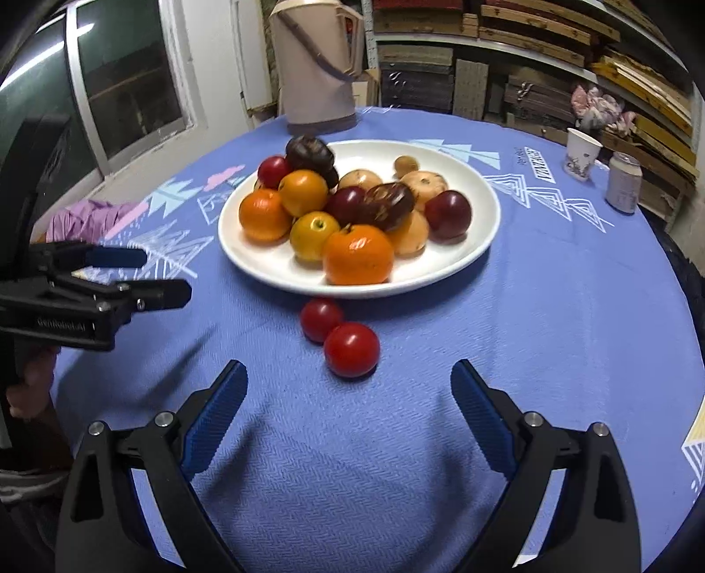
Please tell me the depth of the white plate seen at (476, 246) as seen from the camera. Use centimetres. The camera is 17.3 centimeters from the white plate seen at (476, 246).
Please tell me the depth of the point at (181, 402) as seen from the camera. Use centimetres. The camera is 14.2 centimeters from the point at (181, 402).
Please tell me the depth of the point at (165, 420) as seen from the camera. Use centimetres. The camera is 6.6 centimeters from the point at (165, 420).
